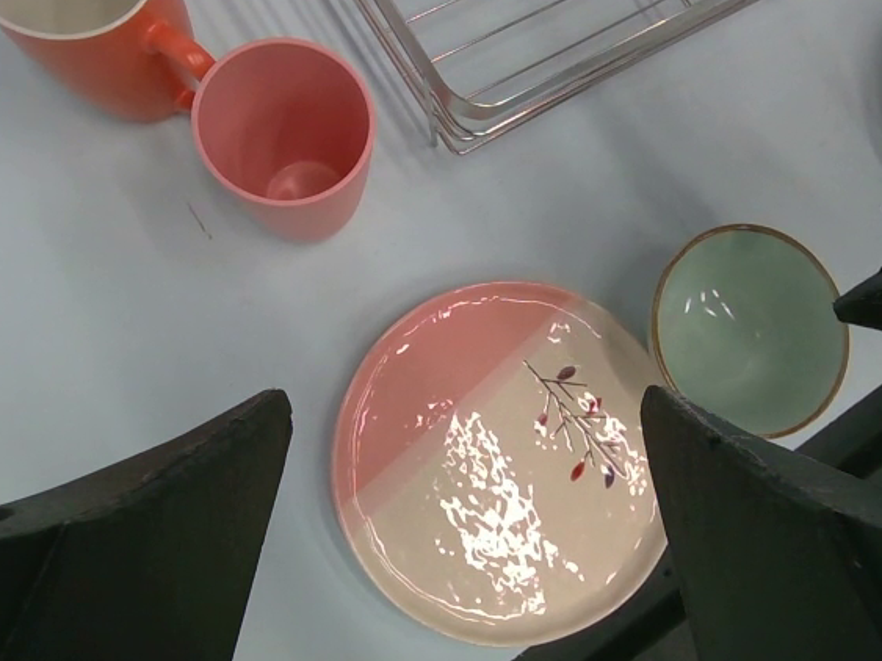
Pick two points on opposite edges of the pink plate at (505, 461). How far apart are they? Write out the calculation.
Real span ≈ 20.6 cm
Edges: (491, 284), (502, 645)
Apparent span = √((502 − 491)² + (645 − 284)²) = 361 px
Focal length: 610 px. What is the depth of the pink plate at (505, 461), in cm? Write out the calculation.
Distance from the camera = focal length × real span / apparent span = 610 × 20.6 / 361 = 34.8 cm
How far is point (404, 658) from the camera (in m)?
0.339
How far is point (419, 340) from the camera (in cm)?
35.7
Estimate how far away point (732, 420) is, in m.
0.353
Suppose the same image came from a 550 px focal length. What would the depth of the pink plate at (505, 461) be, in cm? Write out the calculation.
Distance from the camera = focal length × real span / apparent span = 550 × 20.6 / 361 = 31.4 cm
